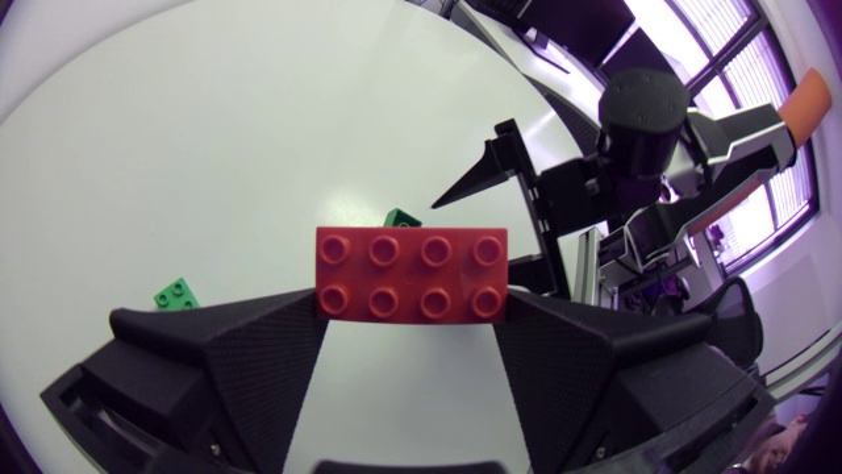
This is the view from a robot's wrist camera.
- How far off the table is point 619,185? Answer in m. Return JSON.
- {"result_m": 0.188}
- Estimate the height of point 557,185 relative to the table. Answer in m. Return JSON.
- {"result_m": 0.152}
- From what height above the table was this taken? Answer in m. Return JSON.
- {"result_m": 0.251}
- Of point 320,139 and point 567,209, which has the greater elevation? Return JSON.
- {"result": "point 567,209"}
